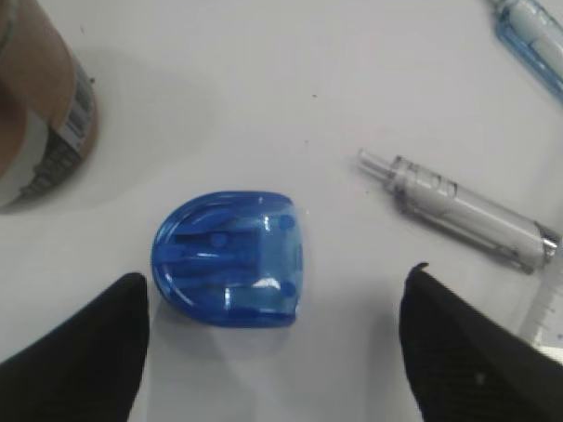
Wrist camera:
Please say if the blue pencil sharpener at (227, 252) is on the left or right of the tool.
I'd say left.
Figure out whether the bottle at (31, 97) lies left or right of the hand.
My answer: left.
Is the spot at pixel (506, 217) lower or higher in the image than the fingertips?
The spot at pixel (506, 217) is higher in the image.
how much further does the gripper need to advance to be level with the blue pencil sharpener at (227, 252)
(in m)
Approximately 0.008 m.
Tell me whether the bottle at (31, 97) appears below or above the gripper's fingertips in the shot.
In the shot, the bottle at (31, 97) is above the gripper's fingertips.
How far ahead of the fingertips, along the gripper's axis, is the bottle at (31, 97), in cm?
Estimated 1.1 cm.
